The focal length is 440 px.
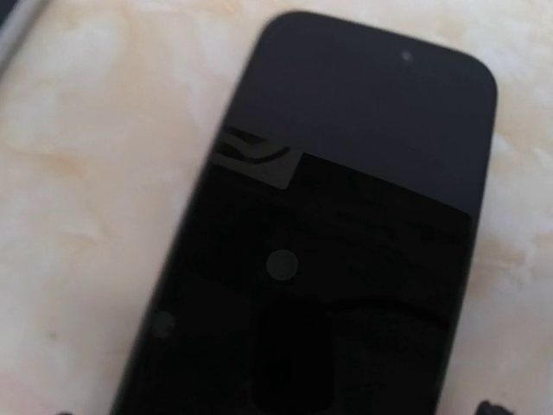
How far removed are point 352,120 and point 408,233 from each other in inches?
1.29

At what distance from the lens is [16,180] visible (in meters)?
0.12

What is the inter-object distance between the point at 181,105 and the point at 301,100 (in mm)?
36

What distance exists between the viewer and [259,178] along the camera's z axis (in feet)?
0.36

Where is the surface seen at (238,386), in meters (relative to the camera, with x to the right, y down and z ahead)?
(-0.007, 0.040, 0.094)

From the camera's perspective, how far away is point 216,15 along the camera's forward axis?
5.34 inches

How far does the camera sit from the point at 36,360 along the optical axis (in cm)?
10.3

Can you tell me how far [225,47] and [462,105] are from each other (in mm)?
72

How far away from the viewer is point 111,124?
124 millimetres

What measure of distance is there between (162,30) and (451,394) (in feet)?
0.44

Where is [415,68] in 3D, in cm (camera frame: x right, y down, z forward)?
(4.0, -3.9, 11.7)

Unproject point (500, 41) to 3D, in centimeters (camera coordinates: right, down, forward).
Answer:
(7.6, -5.5, 13.2)

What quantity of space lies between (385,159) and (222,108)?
0.05 meters

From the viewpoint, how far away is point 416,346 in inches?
3.79

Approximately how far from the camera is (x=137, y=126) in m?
0.12

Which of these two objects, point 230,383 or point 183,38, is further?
point 183,38

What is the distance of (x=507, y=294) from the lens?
4.20 inches

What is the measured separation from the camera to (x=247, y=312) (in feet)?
0.33

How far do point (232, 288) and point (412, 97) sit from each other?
0.07 meters

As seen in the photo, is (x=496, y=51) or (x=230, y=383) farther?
(x=496, y=51)

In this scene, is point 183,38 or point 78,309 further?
point 183,38
